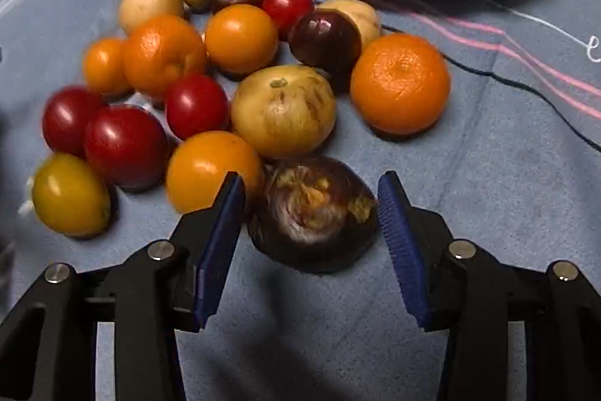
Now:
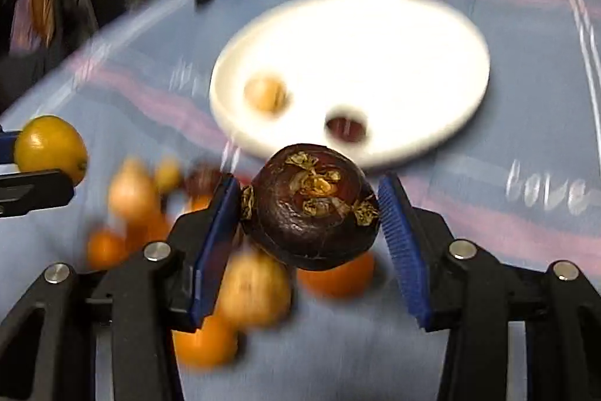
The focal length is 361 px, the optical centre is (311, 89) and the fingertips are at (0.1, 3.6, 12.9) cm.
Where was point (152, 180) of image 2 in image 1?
out of view
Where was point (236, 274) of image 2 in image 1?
[262, 82]
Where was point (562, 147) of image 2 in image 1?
out of view
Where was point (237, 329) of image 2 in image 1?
[259, 155]
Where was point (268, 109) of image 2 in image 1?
out of view
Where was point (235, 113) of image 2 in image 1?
out of view
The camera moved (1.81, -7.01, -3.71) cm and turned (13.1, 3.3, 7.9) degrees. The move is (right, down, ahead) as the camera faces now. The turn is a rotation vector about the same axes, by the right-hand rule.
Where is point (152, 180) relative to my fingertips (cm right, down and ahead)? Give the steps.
Same point in image 1: out of view, so can't triangulate
Depth ≈ 25.9 cm
Right of the camera ≈ -12.6 cm
Down from the camera ≈ 7.2 cm
Offset = (right, down, depth) - fingertips = (-12.6, 7.2, 25.9) - (0.1, 3.6, 12.9) = (-12.7, 3.6, 13.0) cm
Between the fingers? no
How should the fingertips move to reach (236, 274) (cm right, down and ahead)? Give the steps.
Same point in image 1: (262, 82)
Lens distortion: too large to triangulate
Depth ≈ 18.5 cm
Right of the camera ≈ -4.4 cm
Down from the camera ≈ 10.6 cm
Offset = (right, down, depth) - fingertips = (-4.4, 10.6, 18.5) - (0.1, 3.6, 12.9) = (-4.5, 7.0, 5.6) cm
Between the fingers? no
